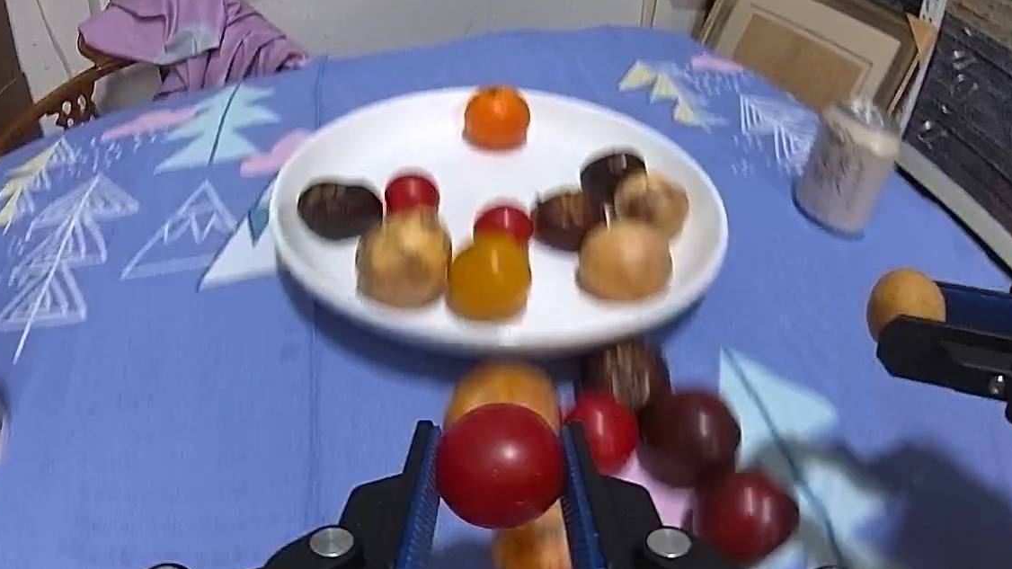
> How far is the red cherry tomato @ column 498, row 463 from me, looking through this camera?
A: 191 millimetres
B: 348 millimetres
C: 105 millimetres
C
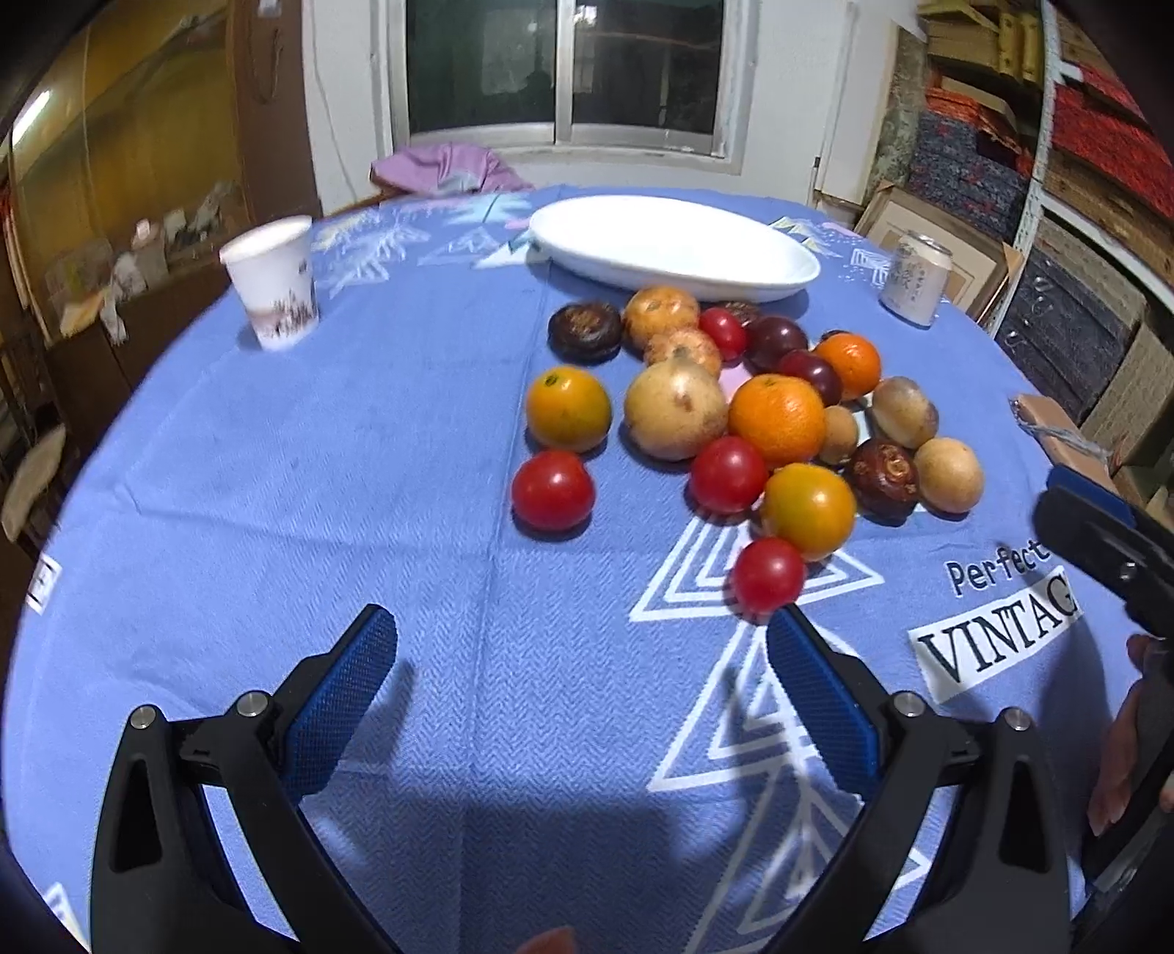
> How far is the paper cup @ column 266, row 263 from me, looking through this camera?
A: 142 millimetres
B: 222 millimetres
B
